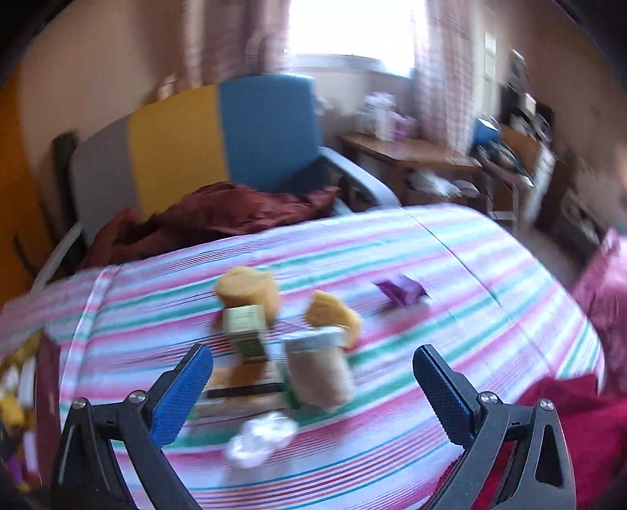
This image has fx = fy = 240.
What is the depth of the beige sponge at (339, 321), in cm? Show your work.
Physical size ≈ 5.8 cm
Edges: (310, 302), (358, 334)
Size in the image = sqrt((358 - 310)^2 + (334 - 302)^2) = 58 px
Depth = focal length * physical size / size in the image = 240 * 5.8 / 58 = 24.0 cm
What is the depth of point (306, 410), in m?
0.211
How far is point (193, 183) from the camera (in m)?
0.786
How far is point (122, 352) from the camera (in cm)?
24.6
